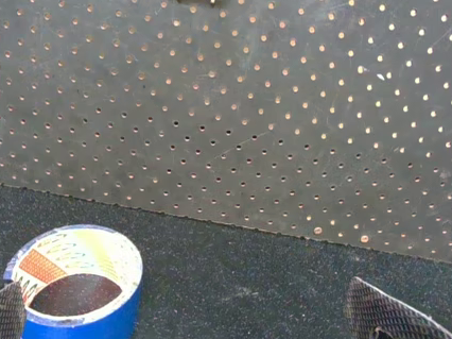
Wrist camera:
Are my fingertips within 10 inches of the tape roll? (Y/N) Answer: Y
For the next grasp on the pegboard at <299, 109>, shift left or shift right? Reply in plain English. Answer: Right, as far as I can tell.
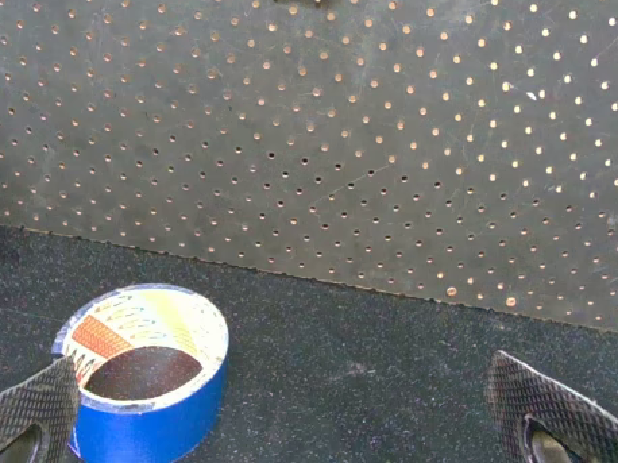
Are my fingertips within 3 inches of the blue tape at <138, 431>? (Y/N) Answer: N
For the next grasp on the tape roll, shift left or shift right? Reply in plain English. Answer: Left, as far as I can tell.
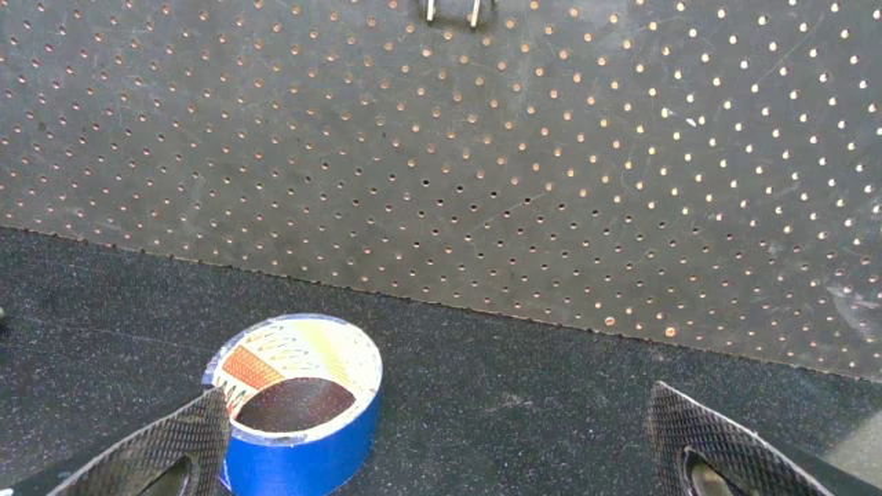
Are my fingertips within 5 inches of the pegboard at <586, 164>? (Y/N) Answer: N
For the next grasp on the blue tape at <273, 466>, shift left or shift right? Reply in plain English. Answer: Left, as far as I can tell.
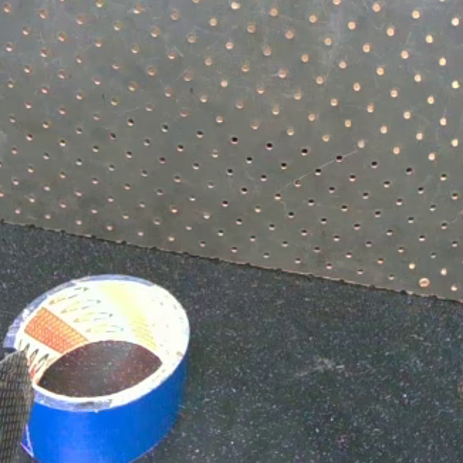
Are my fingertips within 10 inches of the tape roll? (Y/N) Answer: Y
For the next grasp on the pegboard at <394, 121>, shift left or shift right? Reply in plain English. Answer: Right, as far as I can tell.
